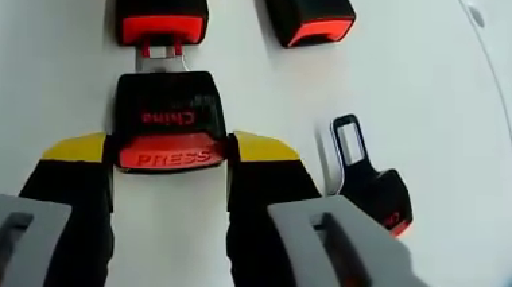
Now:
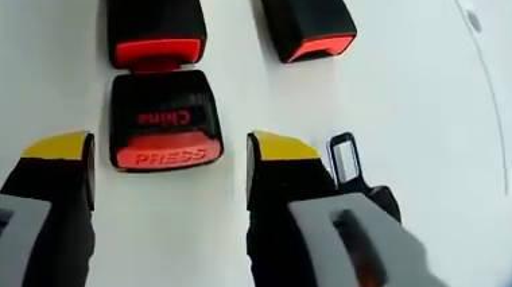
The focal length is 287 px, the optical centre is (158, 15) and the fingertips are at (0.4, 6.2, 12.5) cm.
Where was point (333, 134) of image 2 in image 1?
[336, 116]
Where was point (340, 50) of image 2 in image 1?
[340, 35]
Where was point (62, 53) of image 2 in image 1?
[76, 42]
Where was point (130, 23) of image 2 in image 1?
[136, 1]
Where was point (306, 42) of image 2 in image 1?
[305, 24]
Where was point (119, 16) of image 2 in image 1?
out of view
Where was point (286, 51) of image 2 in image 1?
[286, 35]
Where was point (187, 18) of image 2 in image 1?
out of view
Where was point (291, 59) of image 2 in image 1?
[291, 43]
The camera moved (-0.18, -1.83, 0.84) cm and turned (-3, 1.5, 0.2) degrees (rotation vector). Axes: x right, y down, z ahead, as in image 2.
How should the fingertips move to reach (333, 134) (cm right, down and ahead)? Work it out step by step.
Same point in image 1: (336, 116)
Lens distortion: too large to triangulate
Estimated depth ≈ 14.3 cm
Right of the camera ≈ 11.0 cm
Down from the camera ≈ 7.5 cm
Offset = (right, down, depth) - fingertips = (11.0, 7.5, 14.3) - (0.4, 6.2, 12.5) = (10.6, 1.3, 1.8) cm
Would the fingertips close on that exact spot? no
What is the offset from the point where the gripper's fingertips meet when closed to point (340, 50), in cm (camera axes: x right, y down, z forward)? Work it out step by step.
Same point in image 1: (340, 35)
Lens distortion: too large to triangulate
Estimated depth ≈ 16.3 cm
Right of the camera ≈ 12.2 cm
Down from the camera ≈ 2.4 cm
Offset = (right, down, depth) - fingertips = (12.2, 2.4, 16.3) - (0.4, 6.2, 12.5) = (11.8, -3.8, 3.8) cm
Would the fingertips close on that exact spot? no
